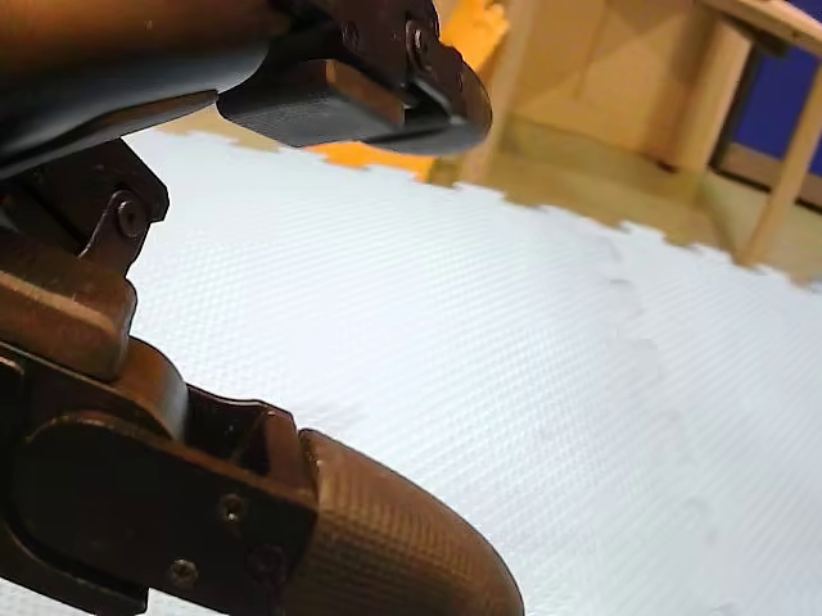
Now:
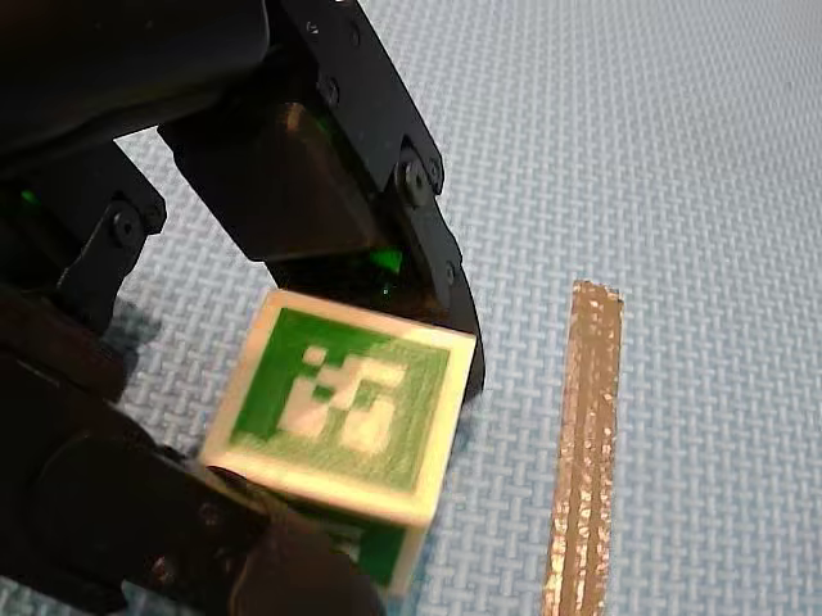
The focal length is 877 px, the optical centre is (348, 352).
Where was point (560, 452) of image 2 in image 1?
out of view
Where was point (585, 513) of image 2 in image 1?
out of view
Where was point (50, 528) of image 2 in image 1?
on the gripper
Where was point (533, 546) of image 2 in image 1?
out of view
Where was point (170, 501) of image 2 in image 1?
on the gripper
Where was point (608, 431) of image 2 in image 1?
out of view
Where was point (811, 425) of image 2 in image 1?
out of view
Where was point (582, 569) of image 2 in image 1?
out of view
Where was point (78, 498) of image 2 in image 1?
on the gripper
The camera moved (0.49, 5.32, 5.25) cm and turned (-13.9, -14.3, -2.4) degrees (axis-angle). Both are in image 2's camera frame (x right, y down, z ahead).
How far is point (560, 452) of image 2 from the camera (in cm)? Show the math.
In image 1: out of view, so can't triangulate
Depth ≈ 15.9 cm
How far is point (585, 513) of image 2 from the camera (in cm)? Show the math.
In image 1: out of view, so can't triangulate
Depth ≈ 15.1 cm
